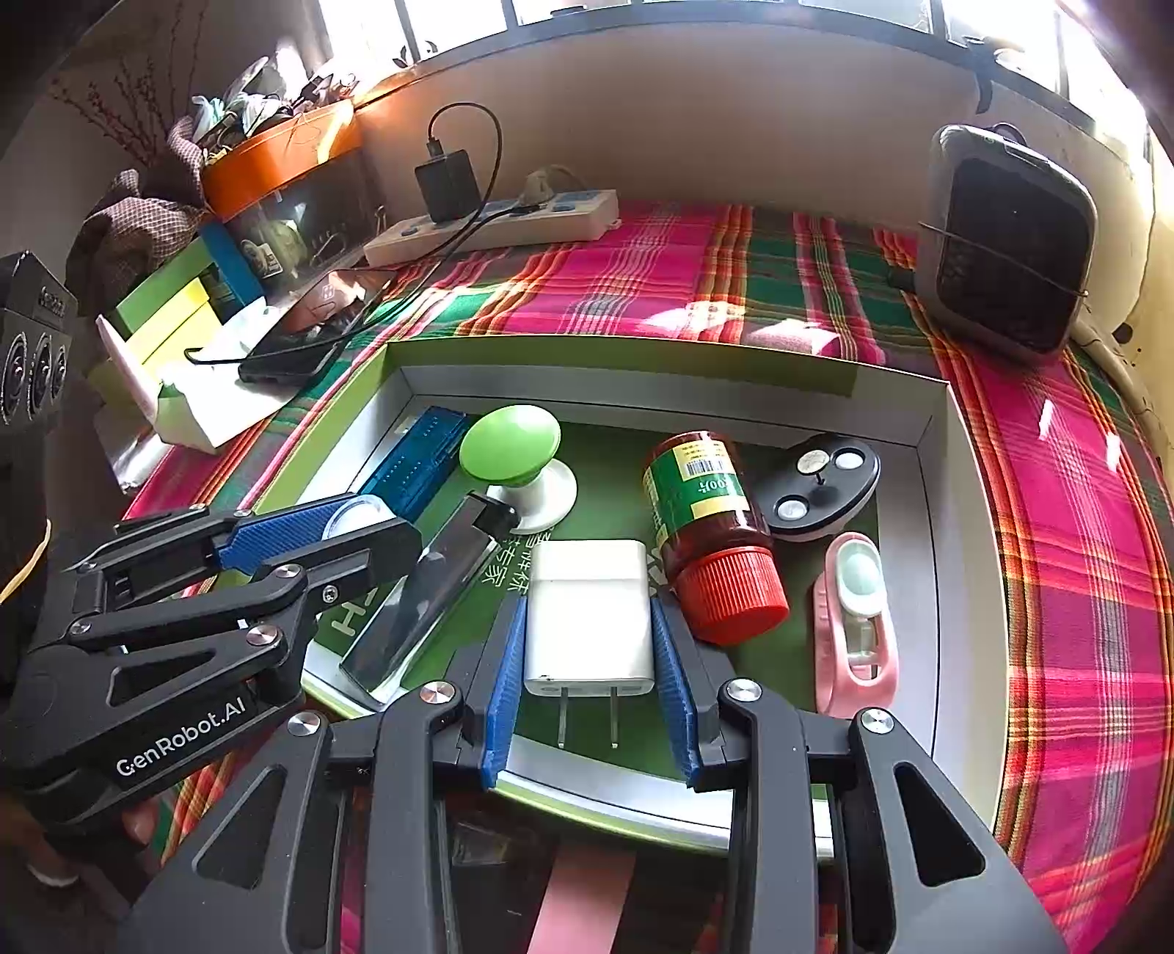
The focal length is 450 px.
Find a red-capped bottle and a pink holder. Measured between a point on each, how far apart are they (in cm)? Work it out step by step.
Red-capped bottle: pixel (711, 531), depth ≈ 11.0 cm
Pink holder: pixel (845, 687), depth ≈ 8.9 cm
Offset across the image ≈ 4.9 cm
Depth offset = 11.0 - 8.9 = 2.1 cm
Distance = √(offset across the image² + depth offset²) = √(4.9² + 2.1²) = 5.3 cm
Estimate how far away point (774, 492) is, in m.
0.132
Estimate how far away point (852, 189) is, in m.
0.290
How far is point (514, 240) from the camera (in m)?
0.336
